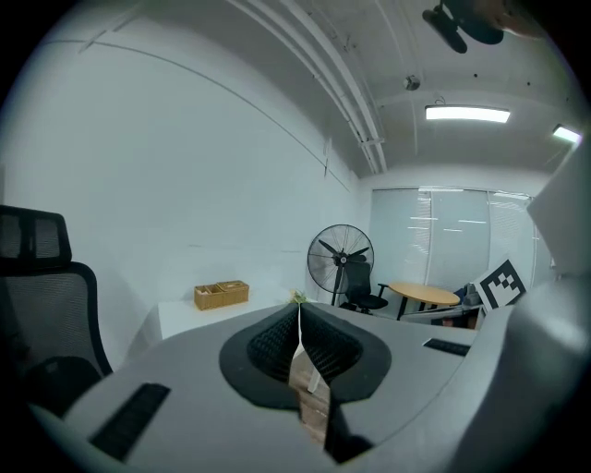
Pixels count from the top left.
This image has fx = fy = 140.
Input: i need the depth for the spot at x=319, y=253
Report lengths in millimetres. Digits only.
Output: 1442
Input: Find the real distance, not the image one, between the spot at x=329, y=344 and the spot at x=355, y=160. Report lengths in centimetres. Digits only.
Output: 299.9
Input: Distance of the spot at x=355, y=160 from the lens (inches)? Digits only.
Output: 94.1
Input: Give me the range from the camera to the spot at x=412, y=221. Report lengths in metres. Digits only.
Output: 1.927
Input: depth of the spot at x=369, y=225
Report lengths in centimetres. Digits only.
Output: 234.9
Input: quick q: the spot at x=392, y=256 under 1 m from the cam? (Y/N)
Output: N
